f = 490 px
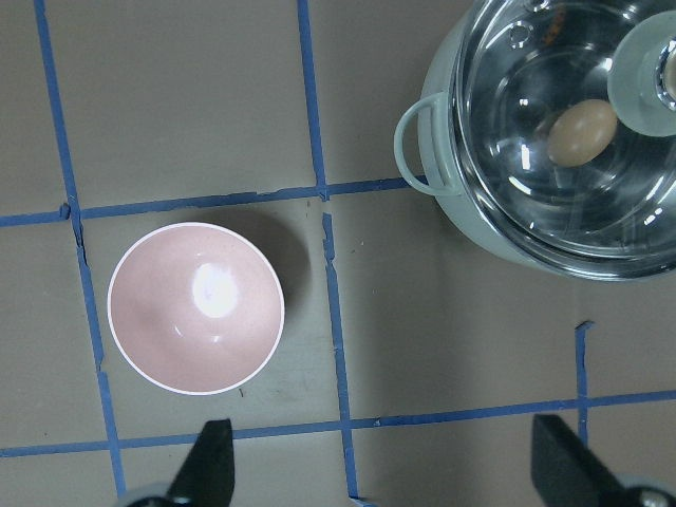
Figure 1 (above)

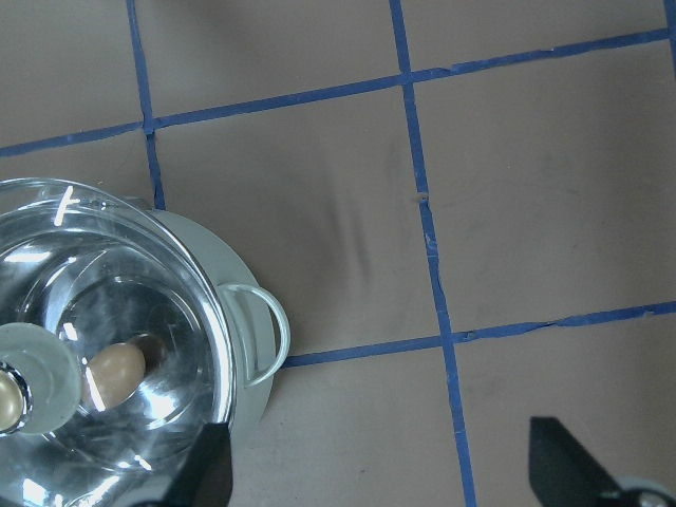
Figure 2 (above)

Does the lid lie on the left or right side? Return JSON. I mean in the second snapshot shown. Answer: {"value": "left"}
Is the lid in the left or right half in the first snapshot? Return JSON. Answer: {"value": "right"}
